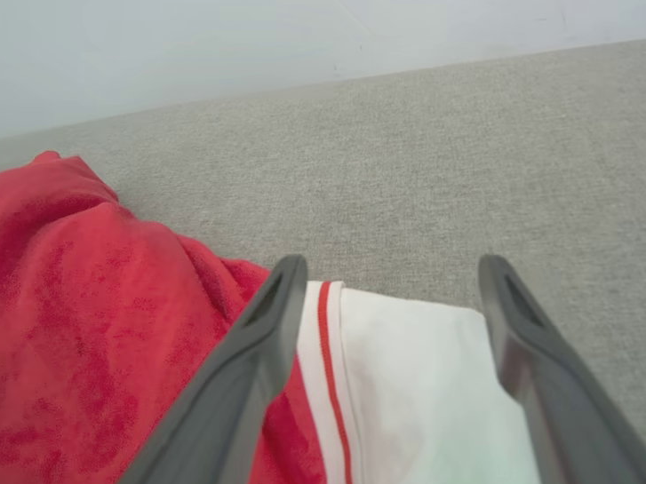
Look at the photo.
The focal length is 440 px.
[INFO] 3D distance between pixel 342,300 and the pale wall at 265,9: 45.6 cm
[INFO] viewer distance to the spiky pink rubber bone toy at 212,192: no spiky pink rubber bone toy visible
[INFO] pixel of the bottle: not in frame
